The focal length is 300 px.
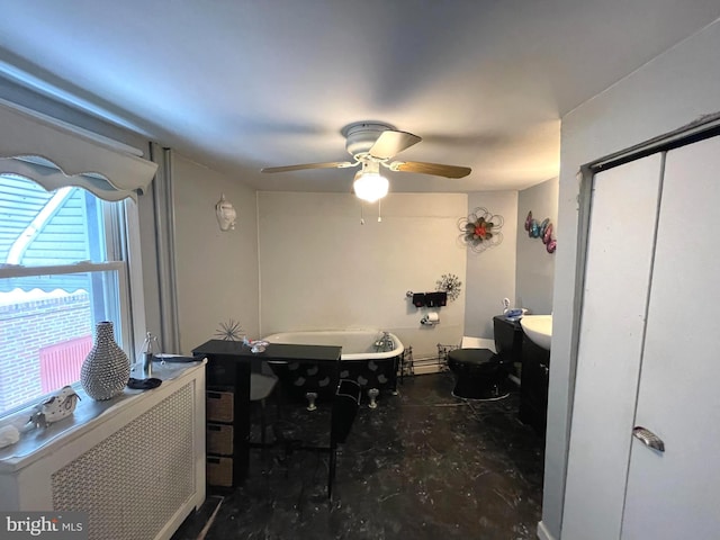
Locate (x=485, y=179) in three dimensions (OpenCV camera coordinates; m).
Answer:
(1.16, -0.84, 2.81)

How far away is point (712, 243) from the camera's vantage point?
872mm

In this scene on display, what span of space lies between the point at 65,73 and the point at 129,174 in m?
0.49

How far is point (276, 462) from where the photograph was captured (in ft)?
6.99

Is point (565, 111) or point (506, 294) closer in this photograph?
point (565, 111)

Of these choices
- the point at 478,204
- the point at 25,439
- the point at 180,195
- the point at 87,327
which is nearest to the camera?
the point at 25,439

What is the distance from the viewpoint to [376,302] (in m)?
3.66

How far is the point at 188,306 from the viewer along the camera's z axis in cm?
214

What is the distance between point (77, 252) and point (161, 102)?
787mm

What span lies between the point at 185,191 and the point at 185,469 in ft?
5.55

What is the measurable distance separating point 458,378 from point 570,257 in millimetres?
2070

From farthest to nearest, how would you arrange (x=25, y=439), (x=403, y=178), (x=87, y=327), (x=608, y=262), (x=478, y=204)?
(x=478, y=204) > (x=403, y=178) > (x=87, y=327) > (x=608, y=262) > (x=25, y=439)

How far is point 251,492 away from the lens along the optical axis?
73.7 inches

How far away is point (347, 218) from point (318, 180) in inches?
31.9

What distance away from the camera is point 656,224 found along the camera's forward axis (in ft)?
3.41

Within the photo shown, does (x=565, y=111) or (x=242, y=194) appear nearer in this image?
(x=565, y=111)

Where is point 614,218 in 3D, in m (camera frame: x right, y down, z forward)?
(1.01, -0.20, 1.21)

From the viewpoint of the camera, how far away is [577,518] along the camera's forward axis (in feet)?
4.51

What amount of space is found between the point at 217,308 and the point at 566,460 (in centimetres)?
252

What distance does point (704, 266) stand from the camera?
89cm

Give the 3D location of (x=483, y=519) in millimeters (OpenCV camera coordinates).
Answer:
(689, 1393, 1696)

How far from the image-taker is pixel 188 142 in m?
1.80
